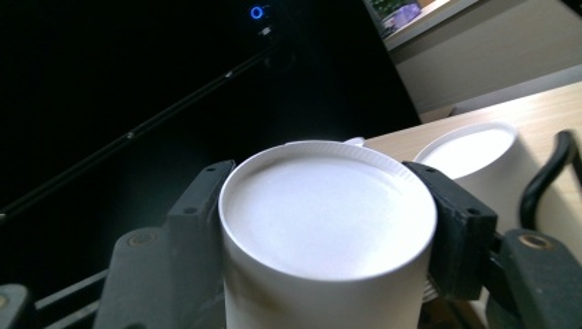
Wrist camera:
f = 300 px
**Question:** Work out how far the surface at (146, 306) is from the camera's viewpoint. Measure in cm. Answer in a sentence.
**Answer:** From the viewpoint of this photo, the surface at (146, 306) is 4.9 centimeters away.

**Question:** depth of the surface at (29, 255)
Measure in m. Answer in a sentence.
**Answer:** Measured from the camera, the surface at (29, 255) is 0.938 meters away.

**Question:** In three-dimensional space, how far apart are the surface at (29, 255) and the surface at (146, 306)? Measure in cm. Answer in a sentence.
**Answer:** The 3D distance between the surface at (29, 255) and the surface at (146, 306) comes to 122.7 centimeters.

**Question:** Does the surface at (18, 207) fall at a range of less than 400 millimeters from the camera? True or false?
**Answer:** false

